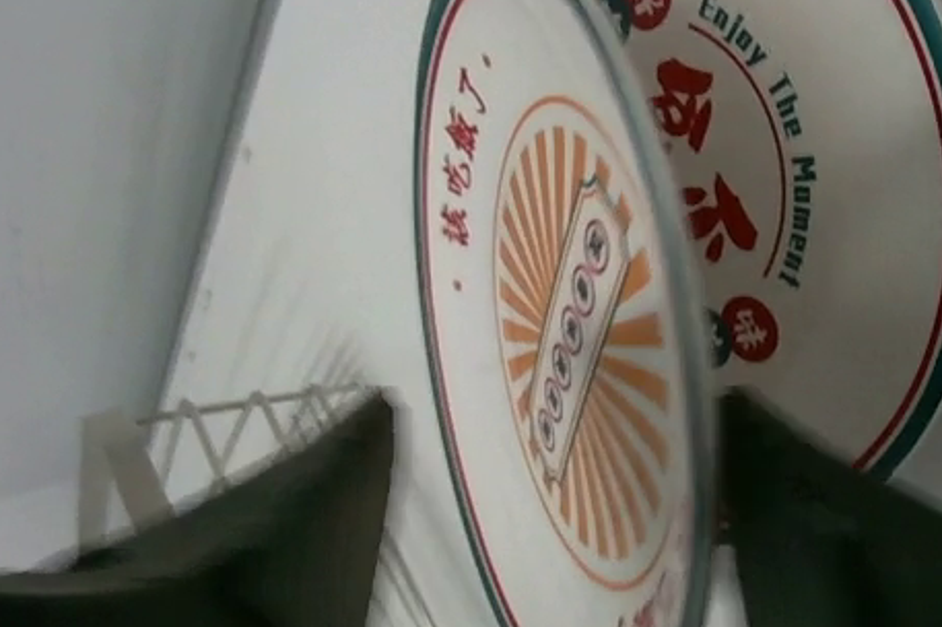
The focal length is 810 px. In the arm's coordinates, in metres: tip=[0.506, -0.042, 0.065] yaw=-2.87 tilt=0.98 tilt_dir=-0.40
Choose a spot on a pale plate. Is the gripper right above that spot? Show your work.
Pale plate: pixel (776, 13)
Where the gripper would land: (765, 320)
Gap right in the picture ≈ -0.006 m
Gap up in the picture ≈ 0.069 m
Picture right, in the arm's axes = (cos(yaw), sin(yaw)) = (cos(-2.87), sin(-2.87)) = (-0.963, -0.268)
Picture up, in the arm's axes = (-sin(yaw), cos(yaw)) = (0.268, -0.963)
Move = gap right × picture right + gap up × picture up = -0.006 × (-0.963, -0.268) + 0.069 × (0.268, -0.963) = (0.024, -0.065) m
Goal = tip + move = (0.506, -0.042) + (0.024, -0.065) = (0.530, -0.107) m
Distance to move = √(0.024² + (-0.065)²) = 0.069 m
Lined up (within 0.02 m)? 0.069 ≥ 0.02, so no
